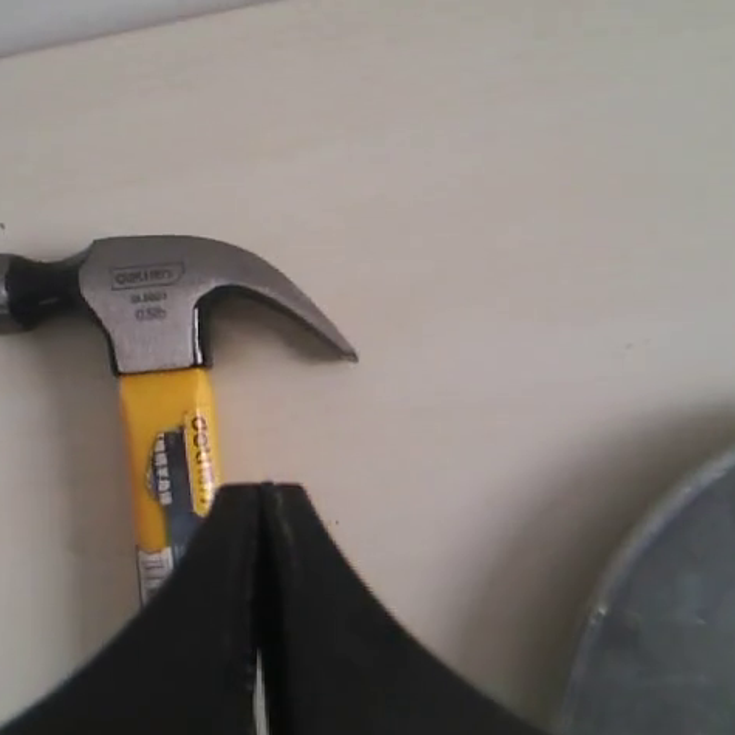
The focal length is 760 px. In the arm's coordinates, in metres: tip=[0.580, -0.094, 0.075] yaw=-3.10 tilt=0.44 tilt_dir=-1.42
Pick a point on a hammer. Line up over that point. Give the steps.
Hammer: at (149, 287)
Where the gripper would land: (281, 476)
Error right in the picture ≈ -0.034 m
Error up in the picture ≈ 0.051 m
Picture right, in the arm's axes = (cos(yaw), sin(yaw)) = (cos(-3.10), sin(-3.10)) = (-0.999, -0.042)
Picture up, in the arm's axes = (-sin(yaw), cos(yaw)) = (0.042, -0.999)
Move = error right · picture right + error up · picture up = -0.034 · (-0.999, -0.042) + 0.051 · (0.042, -0.999) = (0.036, -0.050) m
Target = tip + move = (0.580, -0.094) + (0.036, -0.050) = (0.616, -0.144) m
Length of the move = √(0.036² + (-0.050)²) = 0.062 m
Already lined up (within 0.02 m)? 0.062 ≥ 0.02, so no
